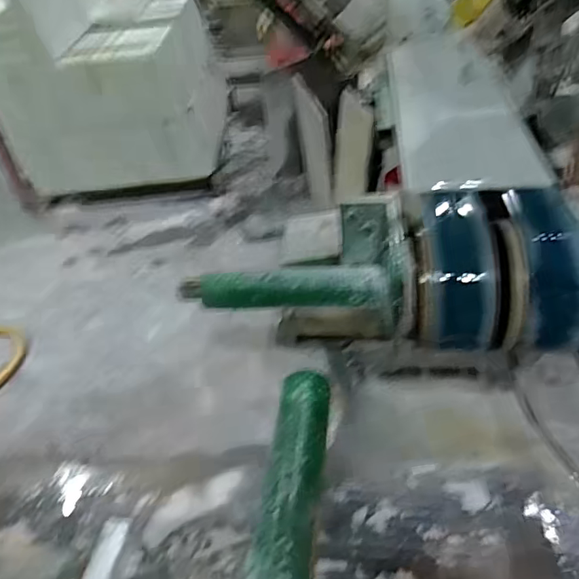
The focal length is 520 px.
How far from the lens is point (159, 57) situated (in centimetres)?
219.0

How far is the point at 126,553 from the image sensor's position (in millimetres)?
637

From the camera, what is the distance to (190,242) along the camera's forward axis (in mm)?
2447

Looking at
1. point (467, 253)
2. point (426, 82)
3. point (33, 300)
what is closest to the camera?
point (467, 253)

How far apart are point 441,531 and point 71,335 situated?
4.641ft

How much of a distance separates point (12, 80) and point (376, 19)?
5.060 ft

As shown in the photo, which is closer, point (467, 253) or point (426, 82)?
point (467, 253)

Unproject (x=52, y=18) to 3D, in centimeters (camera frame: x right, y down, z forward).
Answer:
(-98.7, -112.9, 217.3)

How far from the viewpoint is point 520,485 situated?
1364 mm

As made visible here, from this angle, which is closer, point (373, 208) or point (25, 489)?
point (373, 208)

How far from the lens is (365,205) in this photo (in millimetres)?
1184

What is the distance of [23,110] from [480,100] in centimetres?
190.9

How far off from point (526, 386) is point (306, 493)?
1078 millimetres

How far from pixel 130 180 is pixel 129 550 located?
1.998 m

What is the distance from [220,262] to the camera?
2.283 m

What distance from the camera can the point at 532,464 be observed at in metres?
1.377

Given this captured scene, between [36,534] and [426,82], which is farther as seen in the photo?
[426,82]

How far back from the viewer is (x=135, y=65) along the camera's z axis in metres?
2.200

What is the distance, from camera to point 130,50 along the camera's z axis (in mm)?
2185

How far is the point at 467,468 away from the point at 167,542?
83.0 cm

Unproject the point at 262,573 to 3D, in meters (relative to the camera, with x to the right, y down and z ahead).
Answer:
(-0.032, 0.347, 0.637)

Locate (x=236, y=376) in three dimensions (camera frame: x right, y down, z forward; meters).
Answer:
(-0.182, 0.299, 1.796)

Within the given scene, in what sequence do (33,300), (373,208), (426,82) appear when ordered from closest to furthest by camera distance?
(373,208), (426,82), (33,300)
